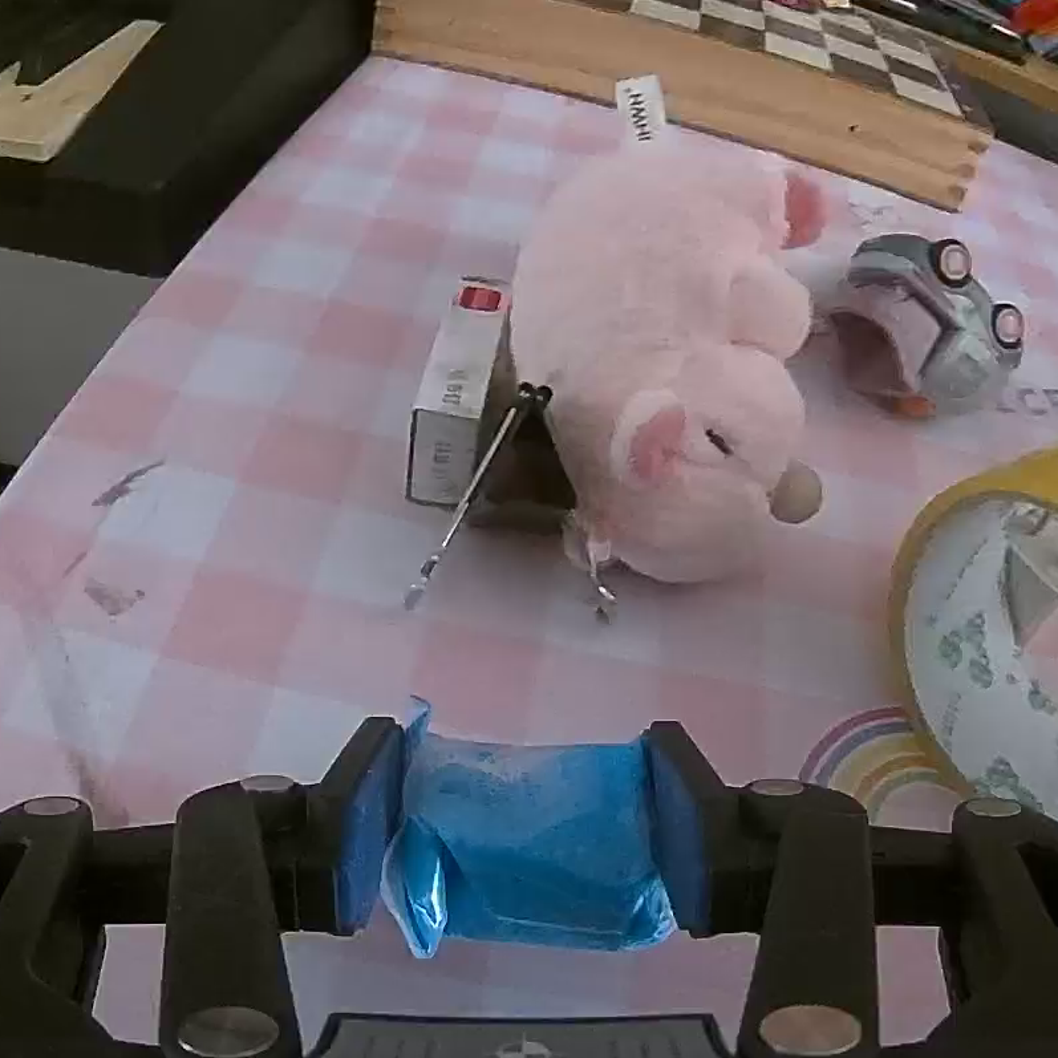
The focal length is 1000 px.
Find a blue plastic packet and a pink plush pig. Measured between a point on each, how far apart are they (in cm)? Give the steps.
Blue plastic packet: pixel (535, 852), depth ≈ 11.5 cm
Pink plush pig: pixel (672, 368), depth ≈ 20.6 cm
Gap across the image ≈ 7.7 cm
Depth gap = 20.6 - 11.5 = 9.1 cm
Total distance = sqrt(gap across the image^2 + depth gap^2) = sqrt(7.7^2 + 9.1^2) = 11.9 cm
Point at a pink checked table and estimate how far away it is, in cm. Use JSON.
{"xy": [236, 368], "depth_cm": 26.1}
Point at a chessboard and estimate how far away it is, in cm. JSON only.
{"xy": [686, 23], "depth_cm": 39.5}
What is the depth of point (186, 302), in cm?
27.7
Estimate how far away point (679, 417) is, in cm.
20.2
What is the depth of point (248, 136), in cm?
34.2
